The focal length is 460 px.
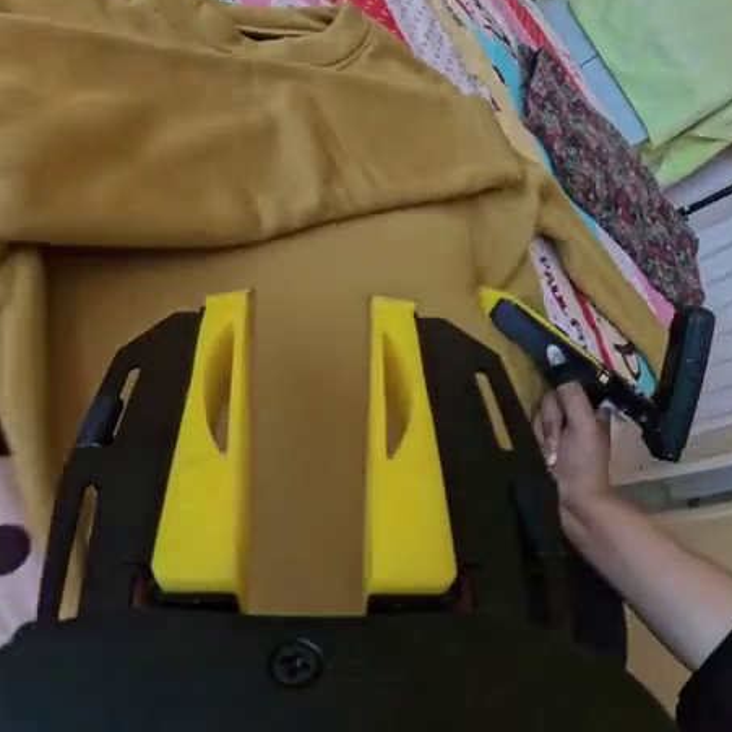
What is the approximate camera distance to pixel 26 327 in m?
0.134

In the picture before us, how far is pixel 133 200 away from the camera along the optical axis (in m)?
0.172

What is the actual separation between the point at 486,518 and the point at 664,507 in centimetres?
194.6

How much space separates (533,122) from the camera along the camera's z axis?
564mm

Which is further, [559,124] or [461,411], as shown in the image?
[559,124]

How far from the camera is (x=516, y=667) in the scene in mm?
52

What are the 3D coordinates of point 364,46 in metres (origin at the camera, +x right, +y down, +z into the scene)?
(0.005, -0.275, 0.335)

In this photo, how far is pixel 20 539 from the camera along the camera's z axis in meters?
0.129

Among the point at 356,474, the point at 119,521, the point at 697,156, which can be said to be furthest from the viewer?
the point at 697,156

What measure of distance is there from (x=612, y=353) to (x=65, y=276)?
0.550 m

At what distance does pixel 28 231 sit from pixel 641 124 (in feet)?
6.684

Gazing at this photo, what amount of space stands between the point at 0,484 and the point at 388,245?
0.818 ft

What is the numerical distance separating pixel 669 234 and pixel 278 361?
0.893 m

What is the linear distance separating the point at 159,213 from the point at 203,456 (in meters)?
0.146

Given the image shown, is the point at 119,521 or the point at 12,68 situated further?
the point at 12,68

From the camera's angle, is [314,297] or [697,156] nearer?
[314,297]

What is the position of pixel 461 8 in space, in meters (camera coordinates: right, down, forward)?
(0.168, -0.552, 0.575)

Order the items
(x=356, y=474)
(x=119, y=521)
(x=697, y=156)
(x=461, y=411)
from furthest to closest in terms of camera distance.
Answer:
(x=697, y=156)
(x=356, y=474)
(x=461, y=411)
(x=119, y=521)

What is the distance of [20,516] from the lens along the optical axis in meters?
0.131

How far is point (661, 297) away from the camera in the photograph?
71.5 cm

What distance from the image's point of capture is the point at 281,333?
0.227m

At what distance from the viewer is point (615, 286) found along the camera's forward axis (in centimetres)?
55.4

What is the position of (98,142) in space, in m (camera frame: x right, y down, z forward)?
(-0.116, -0.096, 0.161)
